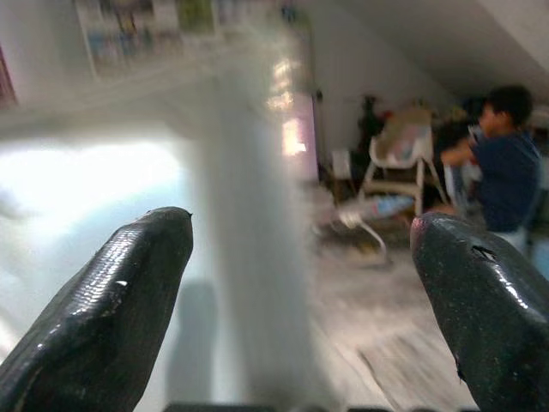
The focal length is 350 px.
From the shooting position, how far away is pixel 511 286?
0.06 meters

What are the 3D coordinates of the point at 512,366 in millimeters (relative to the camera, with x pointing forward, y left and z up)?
(61, -41, -28)

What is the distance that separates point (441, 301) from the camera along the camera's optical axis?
8.4 centimetres

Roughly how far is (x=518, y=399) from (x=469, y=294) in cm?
1.9

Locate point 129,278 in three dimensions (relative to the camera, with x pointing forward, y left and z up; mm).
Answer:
(67, 28, -14)

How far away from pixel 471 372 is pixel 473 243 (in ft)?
0.09

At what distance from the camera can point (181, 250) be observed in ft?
0.27

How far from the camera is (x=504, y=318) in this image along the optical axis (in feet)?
0.21

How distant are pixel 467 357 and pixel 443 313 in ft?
0.04

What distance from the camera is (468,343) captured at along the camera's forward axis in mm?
73

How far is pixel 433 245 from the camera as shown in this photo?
0.291 feet

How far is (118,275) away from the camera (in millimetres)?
66

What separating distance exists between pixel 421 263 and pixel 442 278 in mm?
11

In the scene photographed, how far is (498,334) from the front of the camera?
6.4 cm

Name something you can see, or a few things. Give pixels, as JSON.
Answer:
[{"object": "person", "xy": [506, 163]}]
